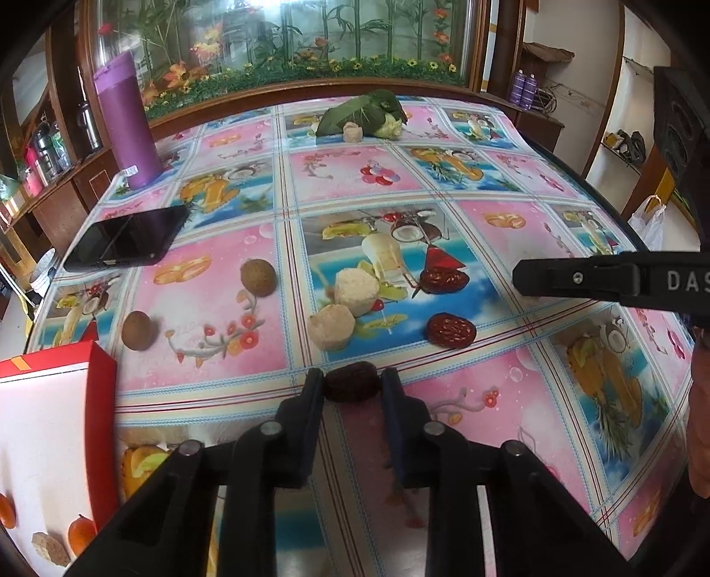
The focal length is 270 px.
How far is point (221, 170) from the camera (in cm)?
28.5
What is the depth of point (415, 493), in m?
0.103
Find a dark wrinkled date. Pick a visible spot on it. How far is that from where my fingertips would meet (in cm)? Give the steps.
Where the fingertips would meet: at (350, 377), depth ≈ 13.1 cm
Dark wrinkled date: at (449, 331), depth ≈ 13.8 cm
Ahead = object depth - fingertip depth = 13.8 - 13.1 = 0.7 cm
Right of the fingertips ≈ 5.3 cm
Down from the fingertips ≈ -2.1 cm
Straight-line distance = √(ahead² + right² + down²) = √(0.7² + 5.3² + (-2.1)²) = 5.7 cm
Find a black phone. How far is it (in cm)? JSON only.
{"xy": [139, 239], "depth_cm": 19.5}
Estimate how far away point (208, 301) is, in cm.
16.7
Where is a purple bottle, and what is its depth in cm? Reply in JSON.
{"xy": [136, 169], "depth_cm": 26.4}
